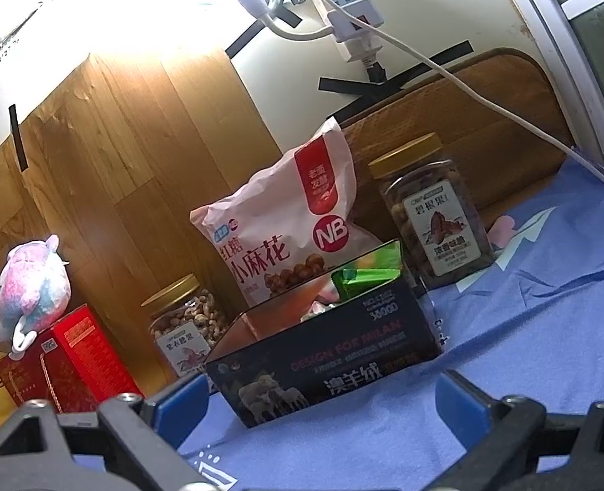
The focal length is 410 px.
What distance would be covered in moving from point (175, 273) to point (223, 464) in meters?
0.348

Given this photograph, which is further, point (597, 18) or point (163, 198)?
point (163, 198)

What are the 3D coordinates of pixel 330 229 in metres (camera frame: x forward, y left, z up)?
(0.485, -0.033, 0.018)

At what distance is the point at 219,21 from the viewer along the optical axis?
53.7cm

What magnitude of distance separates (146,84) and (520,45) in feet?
1.803

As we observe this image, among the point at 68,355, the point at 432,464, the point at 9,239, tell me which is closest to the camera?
the point at 432,464

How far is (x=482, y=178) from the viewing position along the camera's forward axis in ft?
1.720

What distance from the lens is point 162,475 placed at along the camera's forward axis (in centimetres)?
5.8

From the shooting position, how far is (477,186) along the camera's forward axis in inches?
20.77

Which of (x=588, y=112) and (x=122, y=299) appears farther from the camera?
(x=122, y=299)

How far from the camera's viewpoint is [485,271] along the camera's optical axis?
41.9 centimetres

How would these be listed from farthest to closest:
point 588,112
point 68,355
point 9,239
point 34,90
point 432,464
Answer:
1. point 9,239
2. point 34,90
3. point 68,355
4. point 588,112
5. point 432,464

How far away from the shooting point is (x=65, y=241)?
2.071 feet

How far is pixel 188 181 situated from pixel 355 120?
252mm

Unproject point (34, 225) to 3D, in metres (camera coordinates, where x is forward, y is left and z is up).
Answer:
(0.630, 0.479, 0.046)

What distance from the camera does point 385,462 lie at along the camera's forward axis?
238 mm

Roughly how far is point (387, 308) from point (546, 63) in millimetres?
466

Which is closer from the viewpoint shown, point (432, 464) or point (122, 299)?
point (432, 464)

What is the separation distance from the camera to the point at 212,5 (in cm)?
53.2

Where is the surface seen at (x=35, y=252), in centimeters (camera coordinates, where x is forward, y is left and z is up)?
(56.2, 42.5, -0.2)

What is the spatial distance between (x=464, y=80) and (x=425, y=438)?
0.457 meters

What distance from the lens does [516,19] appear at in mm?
486

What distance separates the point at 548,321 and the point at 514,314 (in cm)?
3.5
